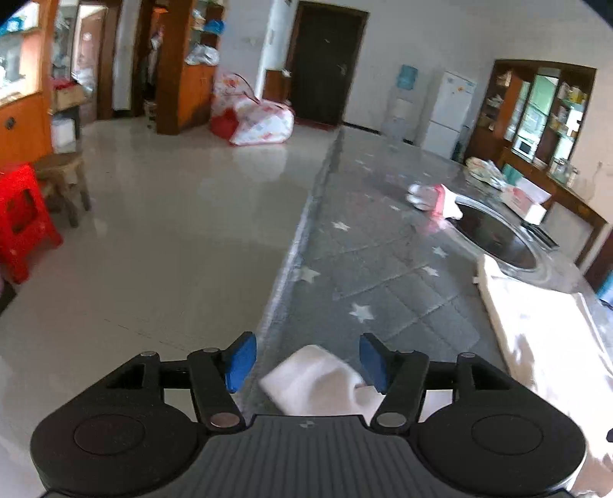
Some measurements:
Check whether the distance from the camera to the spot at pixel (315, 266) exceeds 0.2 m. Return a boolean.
True
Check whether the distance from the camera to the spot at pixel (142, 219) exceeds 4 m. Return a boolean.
False
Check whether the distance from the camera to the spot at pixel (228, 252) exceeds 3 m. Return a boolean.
False
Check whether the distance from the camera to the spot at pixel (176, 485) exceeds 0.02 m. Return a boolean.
True
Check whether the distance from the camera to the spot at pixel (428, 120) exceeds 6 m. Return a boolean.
False
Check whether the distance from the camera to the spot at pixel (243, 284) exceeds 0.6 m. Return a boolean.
True
